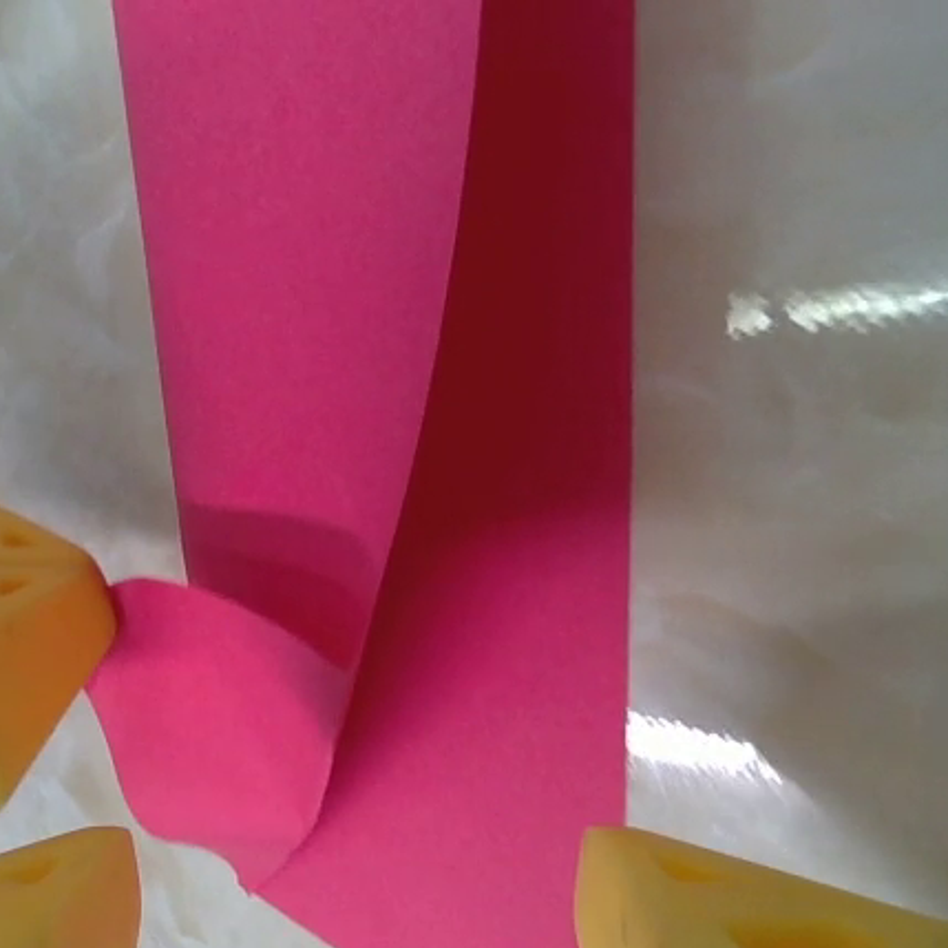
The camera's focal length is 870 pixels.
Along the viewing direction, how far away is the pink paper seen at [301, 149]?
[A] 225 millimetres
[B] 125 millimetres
[B] 125 millimetres

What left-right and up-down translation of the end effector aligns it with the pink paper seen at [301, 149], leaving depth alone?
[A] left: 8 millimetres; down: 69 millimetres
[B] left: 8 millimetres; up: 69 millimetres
[B] left: 8 millimetres; up: 69 millimetres

